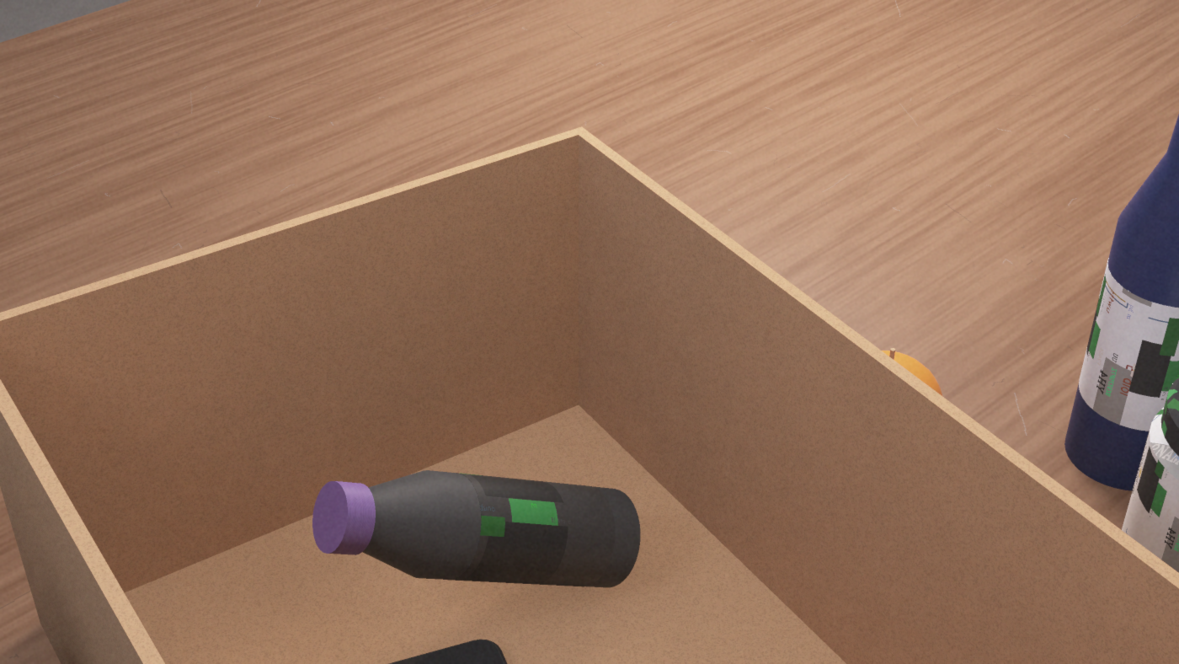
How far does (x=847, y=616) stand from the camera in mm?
691

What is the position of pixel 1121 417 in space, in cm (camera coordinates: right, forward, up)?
(26.4, 78.0, -4.3)

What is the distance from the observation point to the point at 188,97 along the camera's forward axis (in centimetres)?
114.1

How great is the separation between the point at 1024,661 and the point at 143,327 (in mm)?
385

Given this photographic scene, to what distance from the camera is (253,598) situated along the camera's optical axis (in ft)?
2.416

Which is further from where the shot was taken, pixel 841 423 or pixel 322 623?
pixel 322 623

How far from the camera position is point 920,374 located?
79.5 centimetres

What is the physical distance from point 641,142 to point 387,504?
495 millimetres

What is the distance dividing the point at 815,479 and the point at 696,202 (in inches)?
15.00

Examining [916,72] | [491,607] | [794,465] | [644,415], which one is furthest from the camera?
[916,72]

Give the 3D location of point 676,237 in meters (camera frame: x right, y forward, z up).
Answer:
(0.039, 0.708, 0.043)

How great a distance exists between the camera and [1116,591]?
1.769ft

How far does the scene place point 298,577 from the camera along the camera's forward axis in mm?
748

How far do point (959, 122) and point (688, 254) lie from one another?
47.8 centimetres

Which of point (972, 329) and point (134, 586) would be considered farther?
point (972, 329)

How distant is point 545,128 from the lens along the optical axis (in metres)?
1.106

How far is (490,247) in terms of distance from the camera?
29.87 inches
